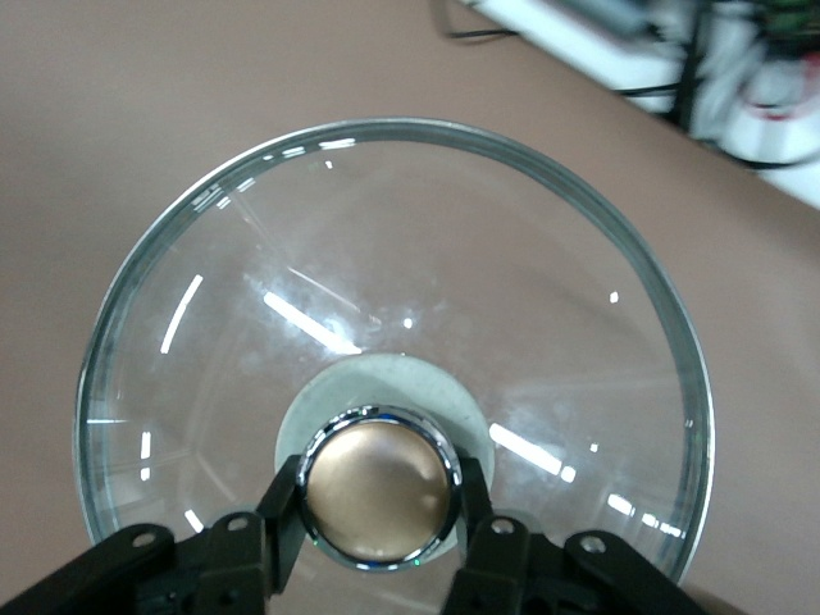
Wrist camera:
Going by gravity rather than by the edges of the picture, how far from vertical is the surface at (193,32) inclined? 90 deg.
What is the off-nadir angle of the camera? 2 deg.
